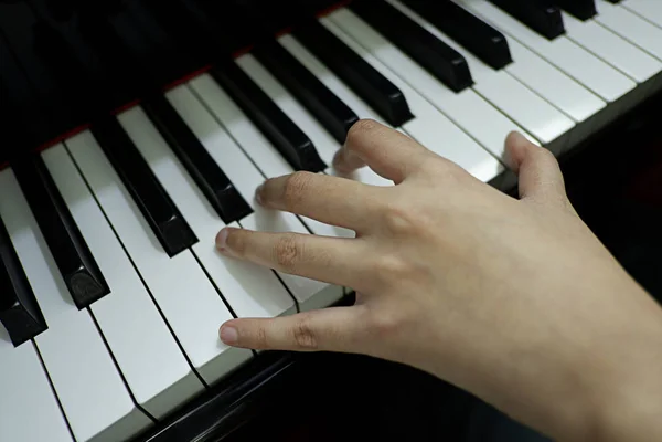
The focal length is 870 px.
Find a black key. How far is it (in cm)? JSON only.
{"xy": [61, 232], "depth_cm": 41.2}
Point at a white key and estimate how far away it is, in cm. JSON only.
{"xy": [126, 304], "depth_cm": 39.4}
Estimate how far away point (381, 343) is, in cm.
36.3
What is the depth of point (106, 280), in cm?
40.2
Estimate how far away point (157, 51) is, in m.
0.463
